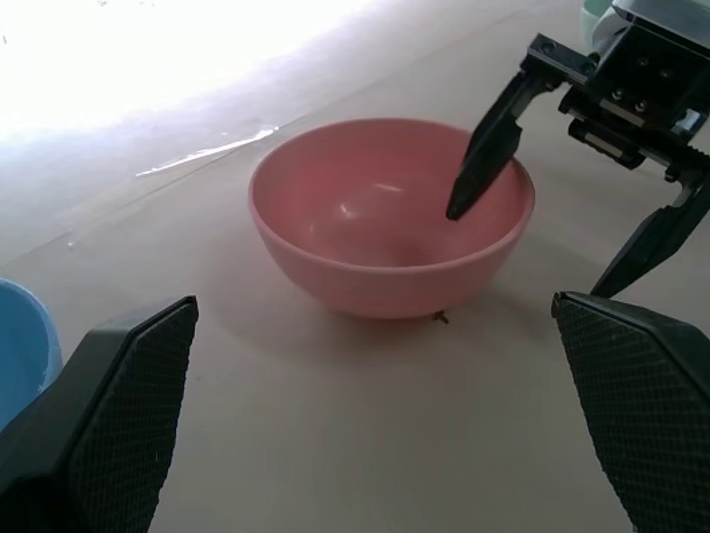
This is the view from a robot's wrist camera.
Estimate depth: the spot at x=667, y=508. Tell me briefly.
Looks like 0.072 meters.
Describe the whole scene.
A pink bowl sits on a pale surface, with a second black robotic gripper reaching in from the upper right and one of its fingers over the bowl. The dark jaws of the camera's own gripper show at the lower left and lower right, and part of a blue container is visible at the left edge. Bright light washes out the upper left of the view.
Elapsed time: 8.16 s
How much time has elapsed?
8.16 s
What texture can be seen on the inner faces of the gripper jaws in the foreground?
They have a fine grid-like texture.
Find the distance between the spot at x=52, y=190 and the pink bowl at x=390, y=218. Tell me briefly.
They're about 0.234 meters apart.
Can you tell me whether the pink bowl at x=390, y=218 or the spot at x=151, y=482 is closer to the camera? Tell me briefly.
The spot at x=151, y=482 is in front.
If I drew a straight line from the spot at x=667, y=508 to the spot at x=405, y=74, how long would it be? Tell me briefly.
Just about 0.465 meters.
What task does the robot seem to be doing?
Picking up or moving a bowl
